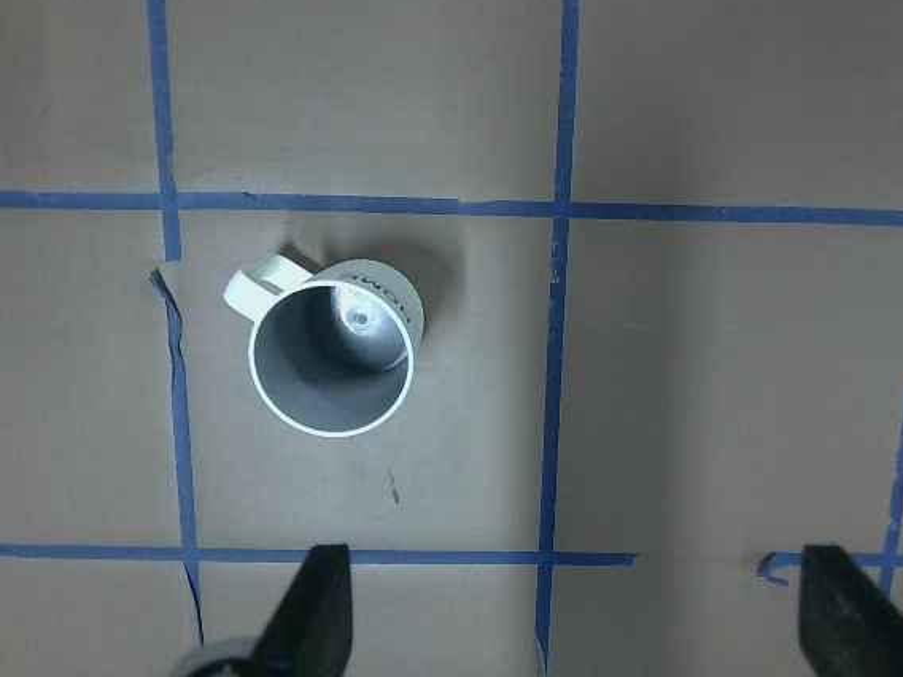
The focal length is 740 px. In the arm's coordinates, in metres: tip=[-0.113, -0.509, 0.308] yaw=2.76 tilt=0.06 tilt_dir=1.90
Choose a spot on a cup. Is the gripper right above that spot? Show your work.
Cup: at (334, 344)
Spot straight below the gripper: (517, 314)
Offset right in the picture ≈ -0.116 m
Offset up in the picture ≈ -0.016 m
Picture right, in the arm's axes = (cos(yaw), sin(yaw)) = (cos(2.76), sin(2.76)) = (-0.928, 0.372)
Picture up, in the arm's axes = (-sin(yaw), cos(yaw)) = (-0.372, -0.928)
Move = offset right × picture right + offset up × picture up = -0.116 × (-0.928, 0.372) + (-0.016) × (-0.372, -0.928) = (0.114, -0.028) m
New position = tip + move = (-0.113, -0.509) + (0.114, -0.028) = (0.001, -0.537) m
Distance to move = √(0.114² + (-0.028)²) = 0.117 m
Lined up (within 0.02 m)? 0.117 ≥ 0.02, so no
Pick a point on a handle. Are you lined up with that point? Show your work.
Handle: at (245, 294)
Spot straight below the gripper: (517, 314)
Offset right in the picture ≈ -0.143 m
Offset up in the picture ≈ 0.028 m
Picture right, in the arm's axes = (cos(yaw), sin(yaw)) = (cos(2.76), sin(2.76)) = (-0.928, 0.372)
Picture up, in the arm's axes = (-sin(yaw), cos(yaw)) = (-0.372, -0.928)
Move = offset right × picture right + offset up × picture up = -0.143 × (-0.928, 0.372) + 0.028 × (-0.372, -0.928) = (0.122, -0.079) m
New position = tip + move = (-0.113, -0.509) + (0.122, -0.079) = (0.009, -0.588) m
Distance to move = √(0.122² + (-0.079)²) = 0.145 m
Lined up (within 0.02 m)? 0.145 ≥ 0.02, so no
